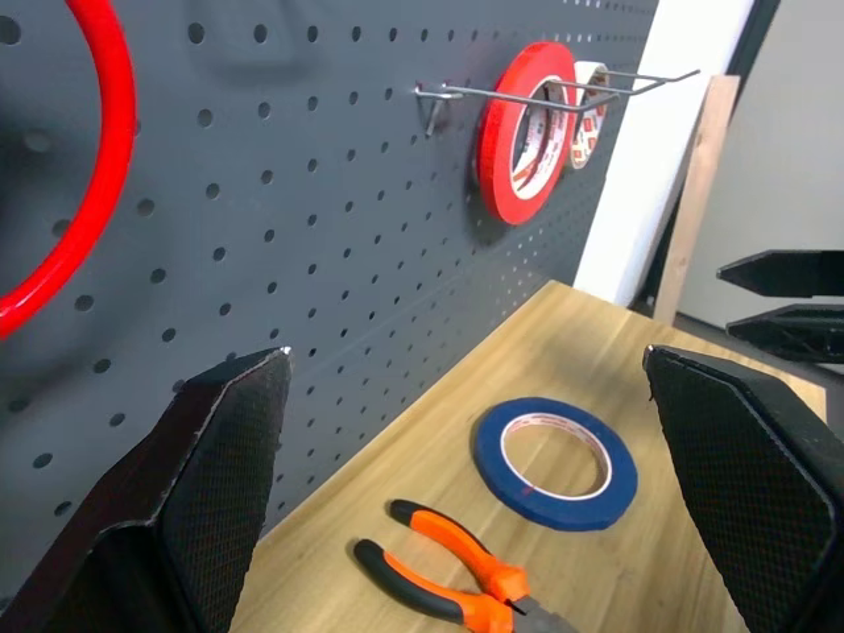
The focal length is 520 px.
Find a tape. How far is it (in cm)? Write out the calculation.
Pixel: (594, 511)
Edges: (478, 430), (632, 498)
Span in the image = sqrt((632 - 478)^2 + (498 - 430)^2) = 168 px
Physical span ≈ 11.3 cm
Depth = focal length * physical span / span in the image = 520 * 11.3 / 168 = 35.0 cm
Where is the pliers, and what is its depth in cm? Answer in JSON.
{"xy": [505, 607], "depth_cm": 26.8}
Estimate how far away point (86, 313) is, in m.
0.163
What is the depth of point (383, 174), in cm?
25.8
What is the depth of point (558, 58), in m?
0.334
